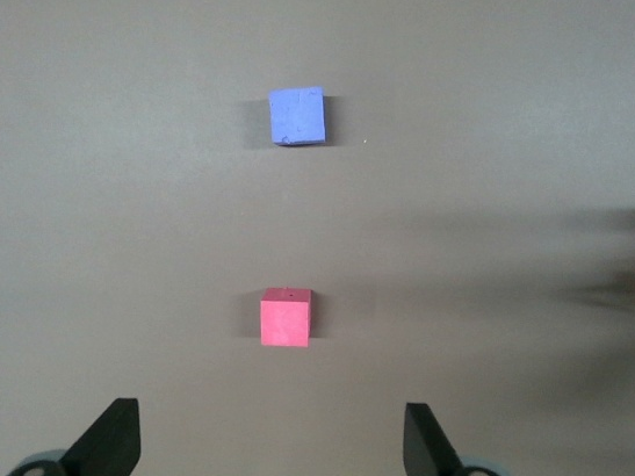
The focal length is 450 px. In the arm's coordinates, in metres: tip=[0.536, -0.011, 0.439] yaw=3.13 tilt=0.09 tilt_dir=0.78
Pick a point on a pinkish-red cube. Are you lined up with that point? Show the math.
Pinkish-red cube: pixel (286, 318)
Where the gripper would land: (314, 254)
Gap right in the image ≈ -0.035 m
Gap up in the image ≈ -0.073 m
Image right, in the arm's axes = (cos(yaw), sin(yaw)) = (cos(3.13), sin(3.13)) = (-1.000, 0.012)
Image up, in the arm's axes = (-sin(yaw), cos(yaw)) = (-0.012, -1.000)
Move = gap right × image right + gap up × image up = -0.035 × (-1.000, 0.012) + (-0.073) × (-0.012, -1.000) = (0.036, 0.073) m
Goal = tip + move = (0.536, -0.011) + (0.036, 0.073) = (0.572, 0.062) m
Distance to move = √(0.036² + 0.073²) = 0.081 m
Lined up (within 0.02 m)? 0.081 ≥ 0.02, so no
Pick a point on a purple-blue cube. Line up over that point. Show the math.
Purple-blue cube: pixel (298, 116)
Where the gripper would land: (314, 254)
Gap right in the image ≈ -0.012 m
Gap up in the image ≈ 0.168 m
Image right, in the arm's axes = (cos(yaw), sin(yaw)) = (cos(3.13), sin(3.13)) = (-1.000, 0.012)
Image up, in the arm's axes = (-sin(yaw), cos(yaw)) = (-0.012, -1.000)
Move = gap right × image right + gap up × image up = -0.012 × (-1.000, 0.012) + 0.168 × (-0.012, -1.000) = (0.010, -0.168) m
Goal = tip + move = (0.536, -0.011) + (0.010, -0.168) = (0.546, -0.179) m
Distance to move = √(0.010² + (-0.168)²) = 0.168 m
Lined up before moving (within 0.02 m)? 0.168 ≥ 0.02, so no
